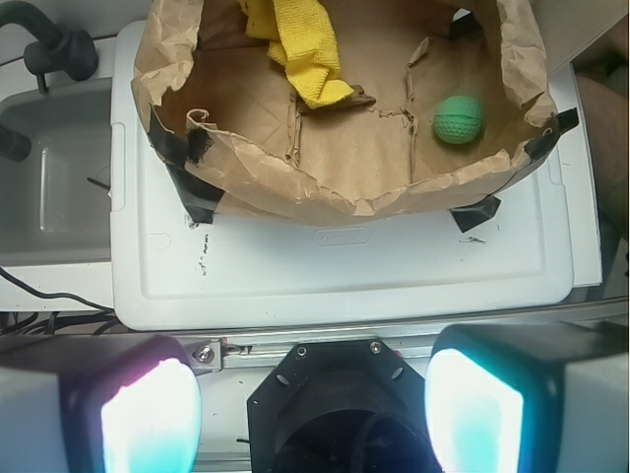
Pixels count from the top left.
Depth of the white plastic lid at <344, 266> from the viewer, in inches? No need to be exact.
Depth: 11 inches.
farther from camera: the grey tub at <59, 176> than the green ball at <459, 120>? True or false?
True.
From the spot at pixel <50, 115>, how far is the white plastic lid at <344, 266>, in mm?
It comes to 330 millimetres.
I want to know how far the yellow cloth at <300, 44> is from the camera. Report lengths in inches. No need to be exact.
9 inches, roughly.
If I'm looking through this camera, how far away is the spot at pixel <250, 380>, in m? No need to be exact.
About 0.28 metres from the camera.
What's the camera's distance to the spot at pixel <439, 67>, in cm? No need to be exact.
It's roughly 27 centimetres from the lens.
